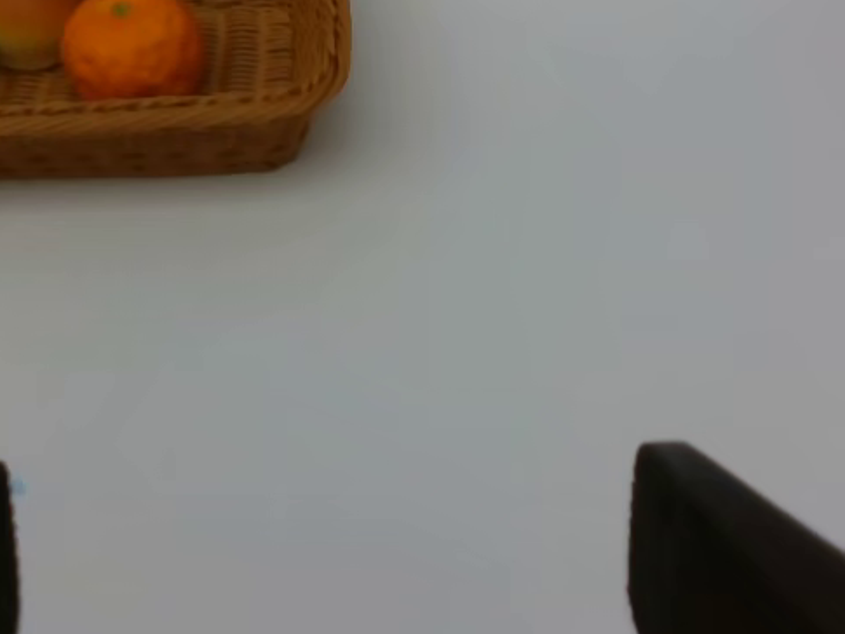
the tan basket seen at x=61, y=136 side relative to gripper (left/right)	left
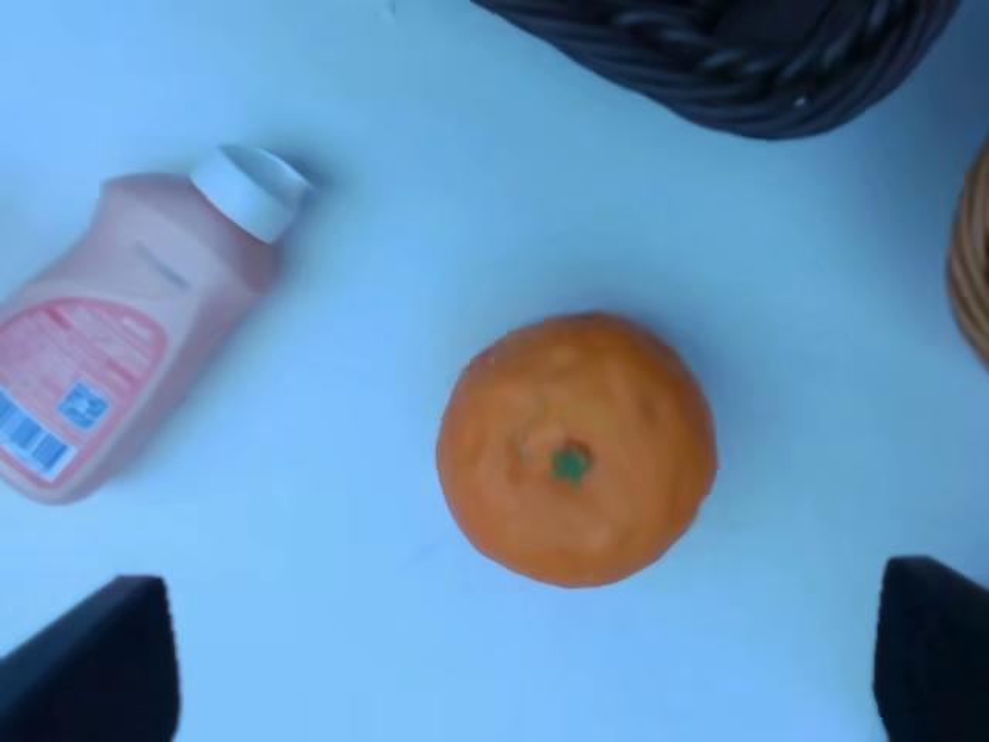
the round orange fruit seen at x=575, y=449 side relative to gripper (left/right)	right
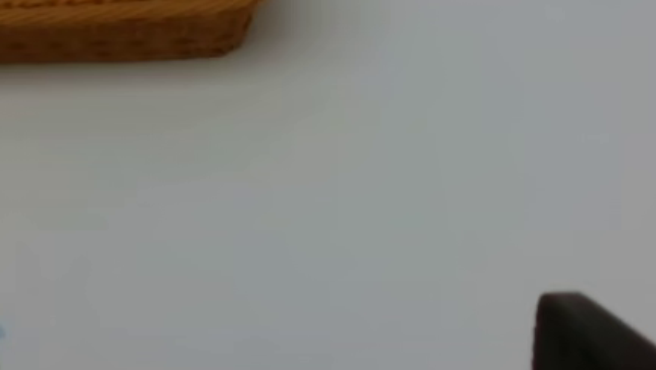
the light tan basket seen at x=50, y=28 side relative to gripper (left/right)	left
